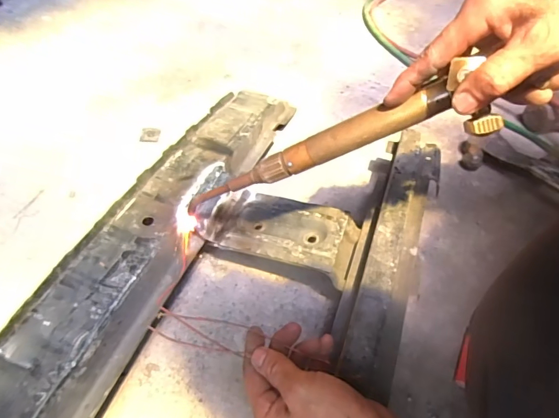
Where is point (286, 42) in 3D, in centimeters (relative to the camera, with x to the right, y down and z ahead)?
(1.5, -36.5, 91.8)

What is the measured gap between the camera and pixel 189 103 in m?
0.792

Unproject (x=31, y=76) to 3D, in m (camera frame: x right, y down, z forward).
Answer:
(-0.488, -0.262, 0.825)

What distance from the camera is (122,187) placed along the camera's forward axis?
2.163 feet

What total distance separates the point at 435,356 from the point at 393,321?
4.45 inches

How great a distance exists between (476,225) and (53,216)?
62.7cm

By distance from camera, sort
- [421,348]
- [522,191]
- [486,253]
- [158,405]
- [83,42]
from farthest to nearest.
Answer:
[83,42], [522,191], [486,253], [421,348], [158,405]

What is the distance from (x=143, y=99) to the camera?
0.791 meters

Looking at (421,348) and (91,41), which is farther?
(91,41)

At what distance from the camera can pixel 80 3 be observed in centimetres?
101.8

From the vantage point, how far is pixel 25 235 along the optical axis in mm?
588

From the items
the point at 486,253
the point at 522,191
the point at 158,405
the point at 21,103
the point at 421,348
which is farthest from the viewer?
the point at 21,103

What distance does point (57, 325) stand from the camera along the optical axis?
1.287 feet

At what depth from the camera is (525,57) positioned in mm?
251

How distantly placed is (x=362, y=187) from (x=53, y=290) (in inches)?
17.82

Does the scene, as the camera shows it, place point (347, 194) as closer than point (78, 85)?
Yes

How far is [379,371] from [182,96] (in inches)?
24.39

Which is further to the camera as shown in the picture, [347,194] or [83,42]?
[83,42]

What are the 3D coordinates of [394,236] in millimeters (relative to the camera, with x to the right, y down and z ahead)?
(135, 32, 489)

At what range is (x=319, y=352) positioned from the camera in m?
0.372

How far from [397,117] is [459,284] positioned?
32.7 cm

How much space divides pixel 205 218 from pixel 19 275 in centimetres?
27.1

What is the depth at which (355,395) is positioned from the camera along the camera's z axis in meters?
0.301
